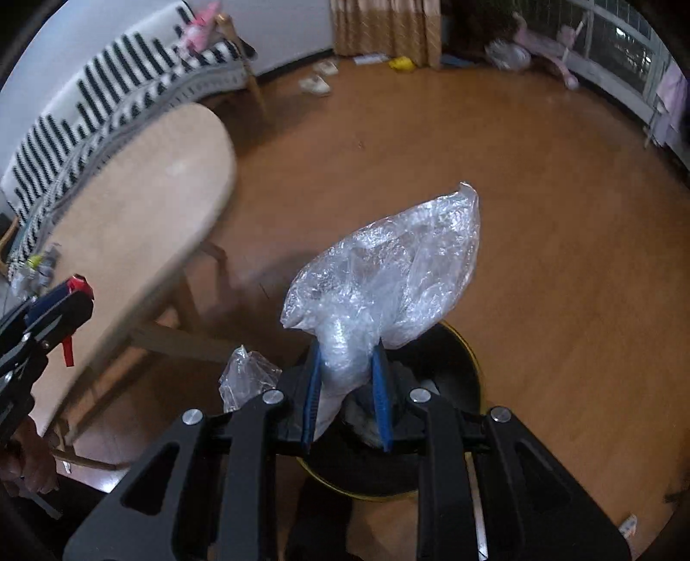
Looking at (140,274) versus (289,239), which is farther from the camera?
(289,239)

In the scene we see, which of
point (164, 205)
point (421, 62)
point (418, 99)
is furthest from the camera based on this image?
point (421, 62)

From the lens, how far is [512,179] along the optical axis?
694 mm

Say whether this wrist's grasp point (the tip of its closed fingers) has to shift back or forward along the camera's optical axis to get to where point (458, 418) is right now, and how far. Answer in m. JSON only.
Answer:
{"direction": "back", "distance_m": 0.059}

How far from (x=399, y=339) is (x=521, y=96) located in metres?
1.690

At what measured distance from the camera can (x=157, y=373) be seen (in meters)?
0.602

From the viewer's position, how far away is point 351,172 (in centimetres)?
79.7

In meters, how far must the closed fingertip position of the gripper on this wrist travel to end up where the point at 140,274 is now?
0.178

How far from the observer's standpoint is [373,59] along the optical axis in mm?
1340

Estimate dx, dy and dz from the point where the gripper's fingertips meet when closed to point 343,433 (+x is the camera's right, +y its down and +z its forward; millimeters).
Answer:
(-7, 235, 295)

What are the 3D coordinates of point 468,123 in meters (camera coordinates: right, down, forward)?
(0.503, -0.657, 0.859)

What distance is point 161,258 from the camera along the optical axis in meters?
0.170

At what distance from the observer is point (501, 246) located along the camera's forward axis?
599 millimetres

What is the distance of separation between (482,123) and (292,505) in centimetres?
140.9

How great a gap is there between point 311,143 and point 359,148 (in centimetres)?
20.2

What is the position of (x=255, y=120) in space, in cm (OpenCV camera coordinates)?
(-47.2, -84.3, 112.6)

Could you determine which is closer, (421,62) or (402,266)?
(402,266)

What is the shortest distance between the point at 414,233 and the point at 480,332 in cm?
50.0

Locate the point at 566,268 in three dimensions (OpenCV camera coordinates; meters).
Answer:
(0.600, -0.041, 0.536)

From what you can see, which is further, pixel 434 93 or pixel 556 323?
pixel 434 93

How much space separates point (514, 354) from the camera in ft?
1.578

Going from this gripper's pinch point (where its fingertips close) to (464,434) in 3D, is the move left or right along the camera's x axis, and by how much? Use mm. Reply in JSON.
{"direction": "right", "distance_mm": 34}

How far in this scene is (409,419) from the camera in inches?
2.81

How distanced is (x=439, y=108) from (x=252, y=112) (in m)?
0.985

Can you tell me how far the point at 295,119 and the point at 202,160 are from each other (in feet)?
3.394

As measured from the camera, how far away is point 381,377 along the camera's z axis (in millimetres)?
91

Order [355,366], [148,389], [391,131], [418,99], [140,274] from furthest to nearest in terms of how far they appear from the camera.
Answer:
[418,99], [391,131], [148,389], [140,274], [355,366]
